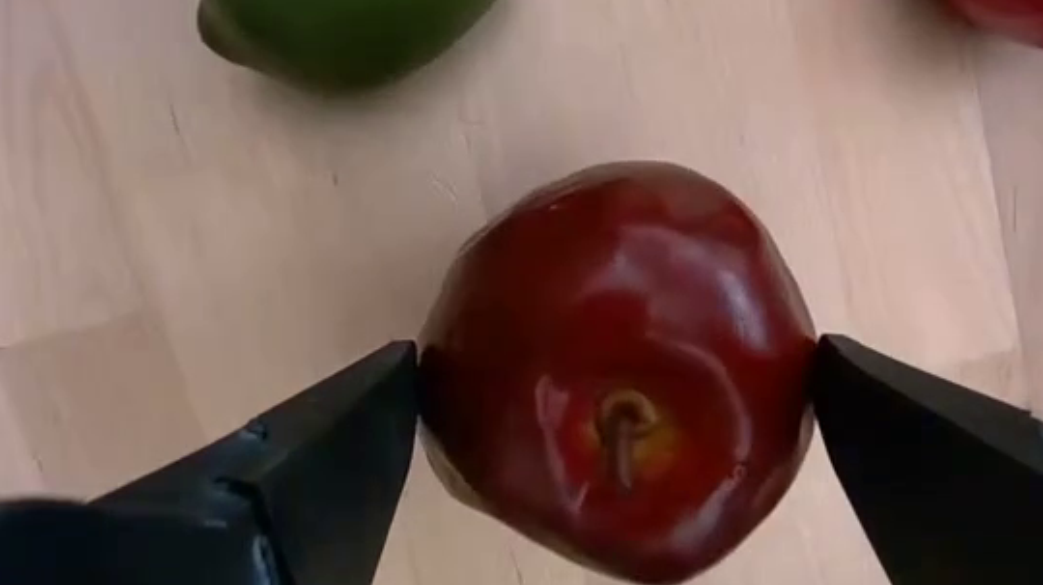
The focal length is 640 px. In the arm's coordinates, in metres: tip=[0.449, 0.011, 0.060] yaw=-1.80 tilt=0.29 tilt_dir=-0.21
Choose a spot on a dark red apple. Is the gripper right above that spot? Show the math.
Dark red apple: at (607, 306)
Spot straight below the gripper: (611, 374)
Error right in the image ≈ -0.002 m
Error up in the image ≈ 0.014 m
Image right, in the arm's axes = (cos(yaw), sin(yaw)) = (cos(-1.80), sin(-1.80)) = (-0.227, -0.974)
Image up, in the arm's axes = (-sin(yaw), cos(yaw)) = (0.974, -0.227)
Move = error right × image right + error up × image up = -0.002 × (-0.227, -0.974) + 0.014 × (0.974, -0.227) = (0.014, -0.001) m
Target = tip + move = (0.449, 0.011) + (0.014, -0.001) = (0.463, 0.010) m
Distance to move = √(0.014² + (-0.001)²) = 0.014 m
Lined up (within 0.02 m)? 0.014 < 0.02, so yes
